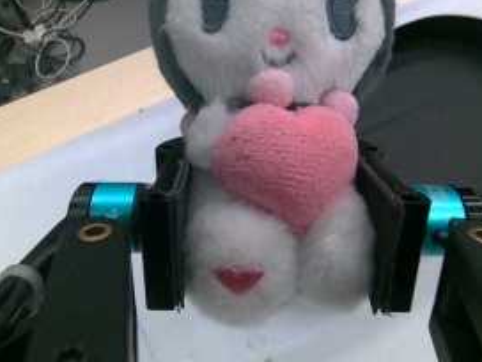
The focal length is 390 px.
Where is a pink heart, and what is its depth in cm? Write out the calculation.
Location: (279, 114)
Opposite edges: (256, 207), (317, 105)
Apparent span = √((317 − 256)² + (207 − 105)²) = 119 px
True span ≈ 2.3 cm
Distance from the camera = focal length × true span / apparent span = 390 × 2.3 / 119 = 7.5 cm
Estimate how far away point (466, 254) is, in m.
0.064
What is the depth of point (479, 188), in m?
0.280
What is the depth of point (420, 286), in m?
0.247
